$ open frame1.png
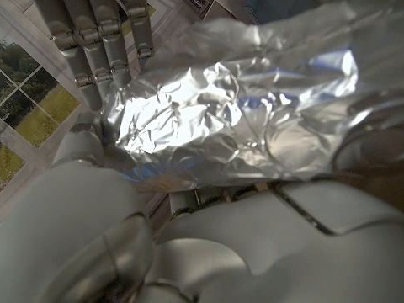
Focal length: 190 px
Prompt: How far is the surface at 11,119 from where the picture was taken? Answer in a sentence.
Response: The z-distance from the camera to the surface at 11,119 is 41.4 centimeters.

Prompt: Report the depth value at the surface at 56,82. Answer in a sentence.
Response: Looking through the camera, the surface at 56,82 is about 45.2 centimeters away.

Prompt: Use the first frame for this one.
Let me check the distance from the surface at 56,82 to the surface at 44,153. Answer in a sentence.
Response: In the real scene, the surface at 56,82 and the surface at 44,153 are separated by 17.4 centimeters, point to point.

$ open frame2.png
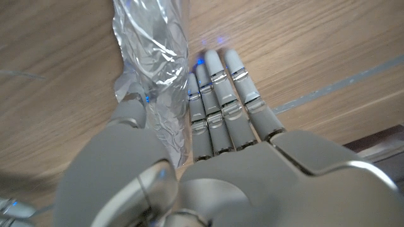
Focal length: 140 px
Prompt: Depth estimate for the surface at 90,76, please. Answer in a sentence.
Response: In camera coordinates, the surface at 90,76 has a depth of 13.4 centimeters.

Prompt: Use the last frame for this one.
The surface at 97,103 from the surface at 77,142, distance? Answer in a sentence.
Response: The surface at 97,103 and the surface at 77,142 are 7.0 centimeters apart.

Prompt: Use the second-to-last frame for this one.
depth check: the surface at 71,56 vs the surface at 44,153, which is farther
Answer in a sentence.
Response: Looking at the surface at 71,56 and the surface at 44,153, the one further back is the surface at 44,153.

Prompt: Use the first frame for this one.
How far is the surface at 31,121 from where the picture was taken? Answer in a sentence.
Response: The surface at 31,121 sits 42.9 centimeters from the camera.

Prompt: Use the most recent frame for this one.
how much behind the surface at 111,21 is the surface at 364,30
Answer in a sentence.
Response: Along the optical axis, the surface at 364,30 lies beyond the surface at 111,21 by 5.2 centimeters.

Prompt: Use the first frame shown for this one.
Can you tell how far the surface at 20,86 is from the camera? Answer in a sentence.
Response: In camera coordinates, the surface at 20,86 has a depth of 42.6 centimeters.

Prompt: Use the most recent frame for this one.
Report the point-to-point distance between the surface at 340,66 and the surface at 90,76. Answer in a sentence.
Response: The segment joining the surface at 340,66 and the surface at 90,76 has a length of 30.1 centimeters.

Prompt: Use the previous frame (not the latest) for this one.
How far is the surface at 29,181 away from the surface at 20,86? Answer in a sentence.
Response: The surface at 29,181 and the surface at 20,86 sit about 22.5 centimeters from each other.

